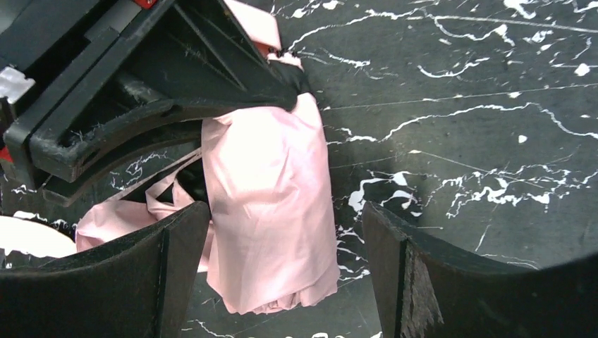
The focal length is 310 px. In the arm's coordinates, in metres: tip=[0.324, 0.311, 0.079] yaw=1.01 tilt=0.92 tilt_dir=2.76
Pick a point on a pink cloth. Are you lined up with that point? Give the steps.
Pink cloth: at (269, 257)
Going straight down, the gripper lands at: (283, 208)
Gap right in the picture ≈ -0.006 m
Gap up in the picture ≈ -0.023 m
Picture right, in the arm's axes = (cos(yaw), sin(yaw)) = (cos(1.01), sin(1.01)) = (0.532, 0.847)
Picture up, in the arm's axes = (-sin(yaw), cos(yaw)) = (-0.847, 0.532)
Move = gap right × picture right + gap up × picture up = -0.006 × (0.532, 0.847) + (-0.023) × (-0.847, 0.532) = (0.016, -0.017) m
New position = tip + move = (0.324, 0.311) + (0.016, -0.017) = (0.340, 0.294) m
Distance to move = √(0.016² + (-0.017)²) = 0.023 m
Lined up (within 0.02 m)? 0.023 ≥ 0.02, so no
